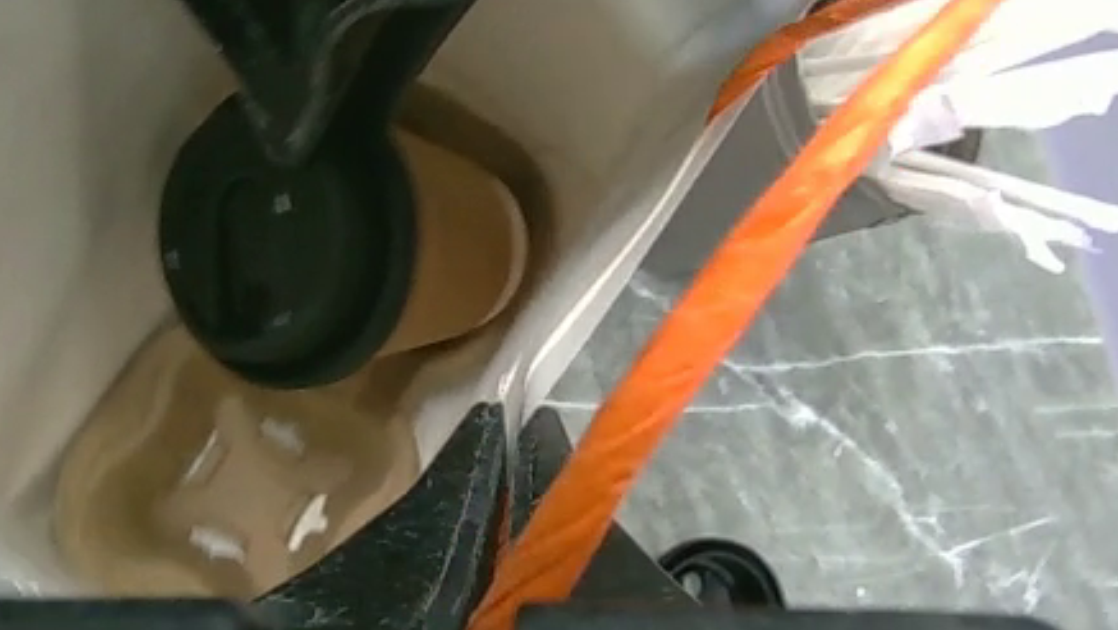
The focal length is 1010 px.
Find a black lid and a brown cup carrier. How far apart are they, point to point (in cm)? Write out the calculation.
Black lid: at (287, 265), depth ≈ 27.4 cm
Brown cup carrier: at (213, 477), depth ≈ 32.0 cm
Gap across the image ≈ 7.5 cm
Depth gap = 32.0 − 27.4 = 4.6 cm
Straight-line distance = √(gap across the image² + depth gap²) = √(7.5² + 4.6²) = 8.8 cm
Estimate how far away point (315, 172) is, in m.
0.263
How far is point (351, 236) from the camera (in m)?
0.263
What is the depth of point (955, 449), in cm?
60.0
